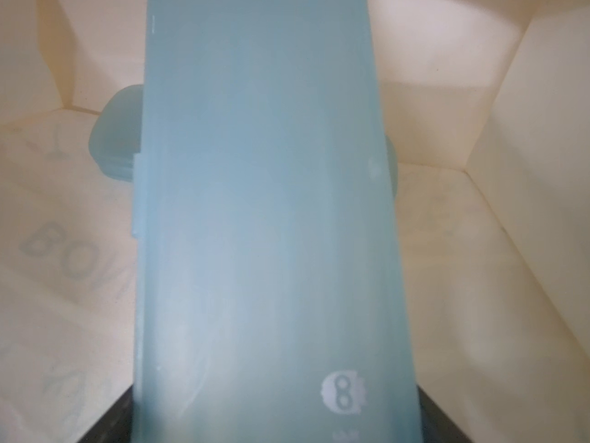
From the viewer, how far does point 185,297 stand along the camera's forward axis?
0.250 ft

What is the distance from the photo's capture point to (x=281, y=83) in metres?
0.095

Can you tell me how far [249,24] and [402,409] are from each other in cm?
11.2

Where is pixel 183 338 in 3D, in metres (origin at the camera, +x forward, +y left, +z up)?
(0.074, 0.028, -0.027)

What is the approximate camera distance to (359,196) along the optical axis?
0.090 m

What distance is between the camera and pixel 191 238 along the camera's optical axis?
8.0 cm

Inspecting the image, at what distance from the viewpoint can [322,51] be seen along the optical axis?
9.8cm

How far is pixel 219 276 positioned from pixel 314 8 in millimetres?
85

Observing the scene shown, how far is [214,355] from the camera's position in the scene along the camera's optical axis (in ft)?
0.243

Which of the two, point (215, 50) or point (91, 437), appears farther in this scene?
point (215, 50)

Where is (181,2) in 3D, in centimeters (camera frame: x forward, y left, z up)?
(9.8, 3.7, 6.7)

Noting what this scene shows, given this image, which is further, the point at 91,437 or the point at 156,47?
the point at 156,47

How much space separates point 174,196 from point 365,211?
0.054 metres

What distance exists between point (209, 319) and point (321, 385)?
31mm

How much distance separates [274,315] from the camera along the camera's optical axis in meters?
0.078

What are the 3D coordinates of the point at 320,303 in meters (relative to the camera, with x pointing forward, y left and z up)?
(0.081, -0.006, -0.020)

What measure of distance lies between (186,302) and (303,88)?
0.067m

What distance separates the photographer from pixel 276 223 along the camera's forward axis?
84 mm

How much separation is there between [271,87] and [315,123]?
1.7 centimetres

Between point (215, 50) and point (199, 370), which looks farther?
point (215, 50)

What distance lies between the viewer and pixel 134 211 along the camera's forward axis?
0.257 ft
